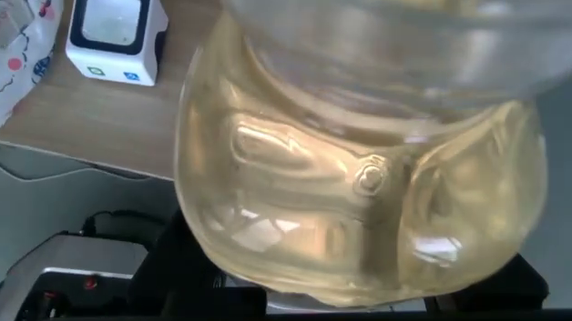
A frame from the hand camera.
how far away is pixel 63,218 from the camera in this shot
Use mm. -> 1005 mm
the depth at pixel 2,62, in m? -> 0.33 m
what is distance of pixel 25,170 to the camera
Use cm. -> 102 cm
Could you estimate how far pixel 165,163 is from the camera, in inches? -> 15 in
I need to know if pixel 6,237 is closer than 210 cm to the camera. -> yes
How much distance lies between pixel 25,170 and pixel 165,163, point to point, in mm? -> 998 mm
